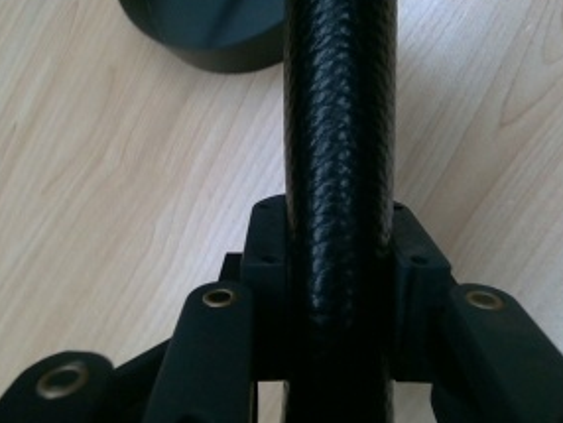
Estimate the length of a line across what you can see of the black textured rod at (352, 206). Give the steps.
True span ≈ 2.1 cm
Endpoints: (288, 206), (393, 207)
Apparent span = √((393 - 288)² + (207 - 206)²) = 105 px
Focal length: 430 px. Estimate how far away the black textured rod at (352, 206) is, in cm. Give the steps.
Distance from the camera = focal length · true span / apparent span = 430 · 2.1 / 105 = 8.6 cm
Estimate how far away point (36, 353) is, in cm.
27.1
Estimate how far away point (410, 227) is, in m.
0.095
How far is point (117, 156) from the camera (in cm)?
26.4
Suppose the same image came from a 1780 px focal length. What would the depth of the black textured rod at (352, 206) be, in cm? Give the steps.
Distance from the camera = focal length · true span / apparent span = 1780 · 2.1 / 105 = 35.6 cm
